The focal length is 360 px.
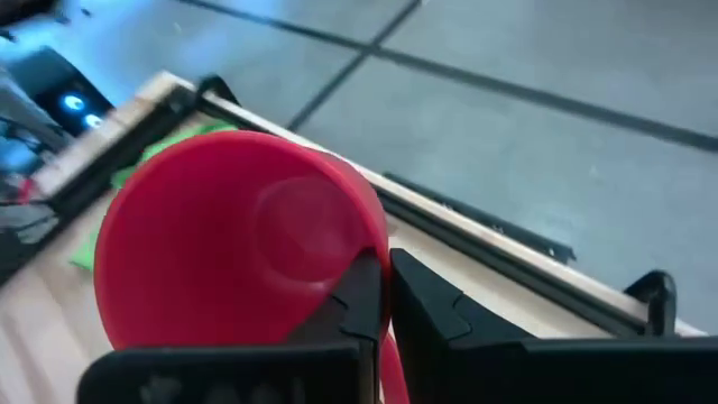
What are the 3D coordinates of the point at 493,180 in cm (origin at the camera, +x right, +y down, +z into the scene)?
(53.8, -8.4, 144.1)

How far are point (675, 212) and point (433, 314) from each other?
156.4 centimetres

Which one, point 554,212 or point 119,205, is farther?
point 554,212

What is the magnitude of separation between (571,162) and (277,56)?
1.74 m

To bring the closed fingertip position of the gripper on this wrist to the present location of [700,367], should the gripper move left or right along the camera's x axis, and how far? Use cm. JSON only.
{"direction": "right", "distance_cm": 2.4}

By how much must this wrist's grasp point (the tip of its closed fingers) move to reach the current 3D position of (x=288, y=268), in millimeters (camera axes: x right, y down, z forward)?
(-42, 13, 61)

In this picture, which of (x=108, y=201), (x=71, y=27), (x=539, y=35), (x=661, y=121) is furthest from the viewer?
(x=71, y=27)

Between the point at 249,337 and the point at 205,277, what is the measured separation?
1.15 inches

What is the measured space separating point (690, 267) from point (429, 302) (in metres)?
1.47

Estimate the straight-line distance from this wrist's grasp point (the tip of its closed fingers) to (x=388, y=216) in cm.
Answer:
35.3

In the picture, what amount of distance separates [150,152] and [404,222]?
1.479 feet

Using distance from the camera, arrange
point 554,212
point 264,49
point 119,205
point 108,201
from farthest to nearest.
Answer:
point 264,49, point 554,212, point 108,201, point 119,205

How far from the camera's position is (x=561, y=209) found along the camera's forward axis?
1311 millimetres

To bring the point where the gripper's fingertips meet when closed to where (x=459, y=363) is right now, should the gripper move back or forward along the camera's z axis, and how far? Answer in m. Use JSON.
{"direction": "back", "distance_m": 0.051}

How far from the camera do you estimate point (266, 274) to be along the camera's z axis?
0.548 feet

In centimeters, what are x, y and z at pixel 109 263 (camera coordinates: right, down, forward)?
(-7.4, 1.9, 10.9)

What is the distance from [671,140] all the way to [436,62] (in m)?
1.06

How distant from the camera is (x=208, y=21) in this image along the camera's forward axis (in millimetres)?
2719

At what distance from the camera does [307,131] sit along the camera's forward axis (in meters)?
1.83

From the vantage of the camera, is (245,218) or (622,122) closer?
(245,218)

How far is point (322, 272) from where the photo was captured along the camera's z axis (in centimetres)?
17.0

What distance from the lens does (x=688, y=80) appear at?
1.49 meters

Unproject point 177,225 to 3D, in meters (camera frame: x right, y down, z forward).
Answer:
(-0.066, 0.009, 0.134)

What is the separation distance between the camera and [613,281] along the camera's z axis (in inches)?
44.93

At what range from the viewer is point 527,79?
66.64 inches

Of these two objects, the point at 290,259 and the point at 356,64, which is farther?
the point at 356,64

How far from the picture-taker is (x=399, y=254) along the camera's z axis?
0.10 metres
